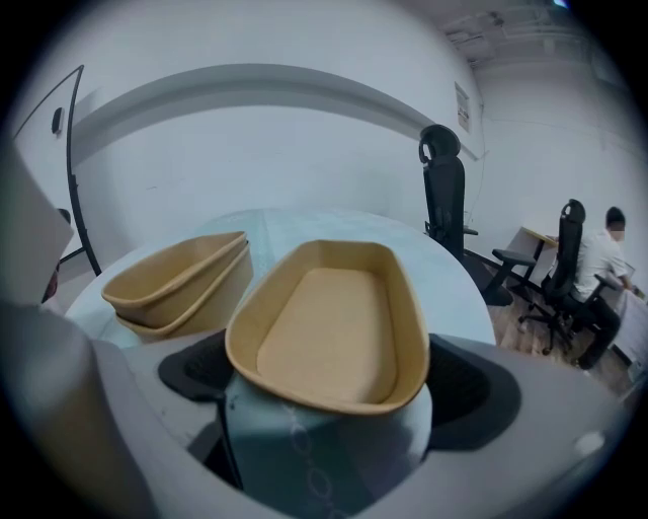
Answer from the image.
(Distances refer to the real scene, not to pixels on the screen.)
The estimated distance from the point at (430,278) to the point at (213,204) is 96 centimetres.
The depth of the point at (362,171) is 99 centimetres.
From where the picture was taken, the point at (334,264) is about 15 centimetres away.
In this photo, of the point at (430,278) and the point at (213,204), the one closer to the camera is the point at (430,278).
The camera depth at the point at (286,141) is 72 centimetres.
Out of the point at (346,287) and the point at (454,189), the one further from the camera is the point at (454,189).
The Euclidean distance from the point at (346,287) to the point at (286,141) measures 92 centimetres.
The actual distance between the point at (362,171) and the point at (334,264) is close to 108 centimetres.
